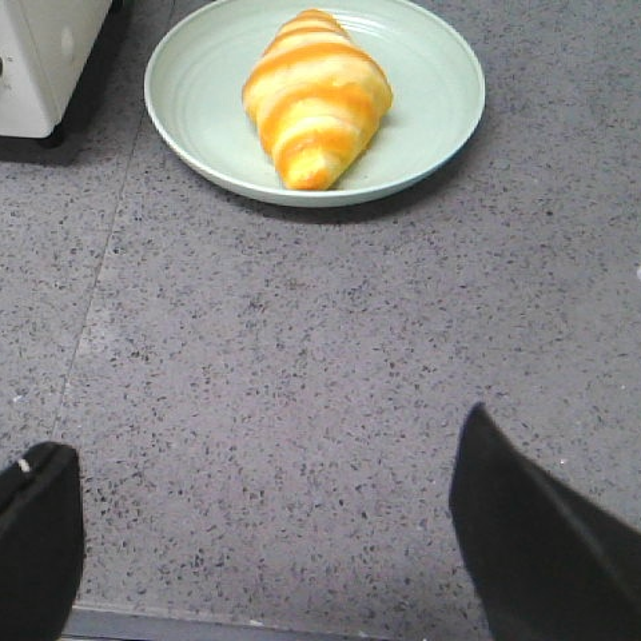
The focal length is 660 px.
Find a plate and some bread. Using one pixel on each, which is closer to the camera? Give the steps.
Plate: at (202, 63), depth ≈ 42.0 cm
Bread: at (317, 96), depth ≈ 34.7 cm
Compare the depths: 34.7 < 42.0
Closer: bread
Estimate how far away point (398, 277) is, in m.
0.335
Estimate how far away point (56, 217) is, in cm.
36.5
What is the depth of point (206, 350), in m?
0.313
